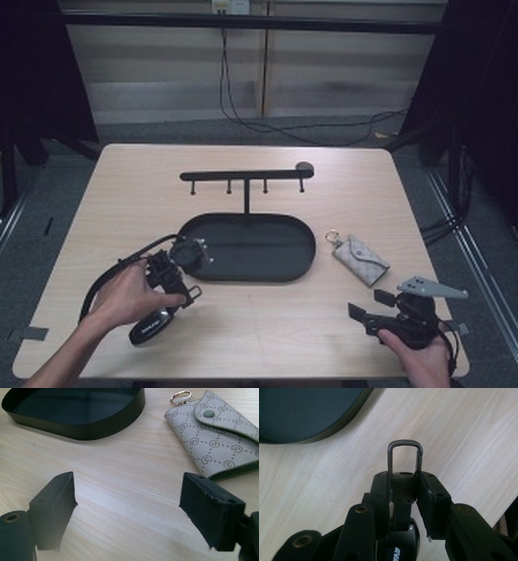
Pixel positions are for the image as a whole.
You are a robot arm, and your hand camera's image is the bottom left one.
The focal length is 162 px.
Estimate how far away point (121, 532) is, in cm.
14.8
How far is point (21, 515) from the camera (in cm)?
6.4
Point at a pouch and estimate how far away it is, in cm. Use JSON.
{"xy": [220, 435], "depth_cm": 15.4}
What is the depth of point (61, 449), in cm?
23.5
